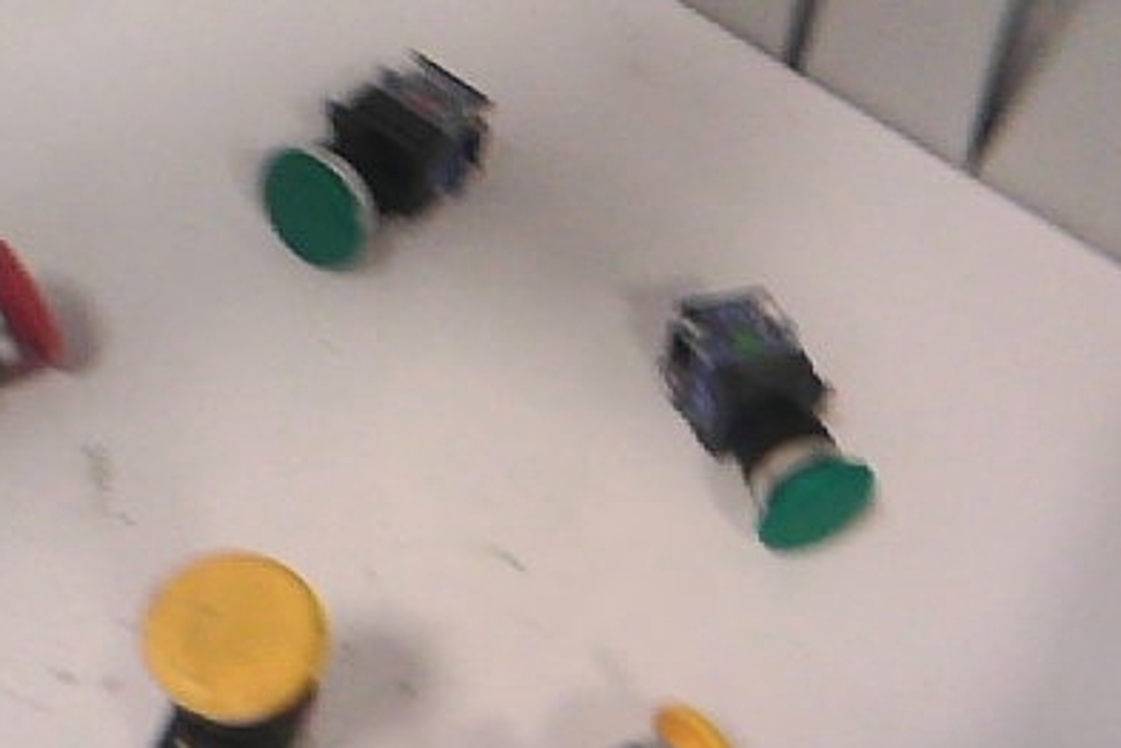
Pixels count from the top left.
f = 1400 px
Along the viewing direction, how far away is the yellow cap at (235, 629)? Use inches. 11.6 in.
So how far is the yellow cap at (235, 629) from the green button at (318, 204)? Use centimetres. Straight line: 19.1 cm.
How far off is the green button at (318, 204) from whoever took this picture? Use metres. I'd say 0.437 m.
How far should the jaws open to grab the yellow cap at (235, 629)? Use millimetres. 36 mm, roughly.
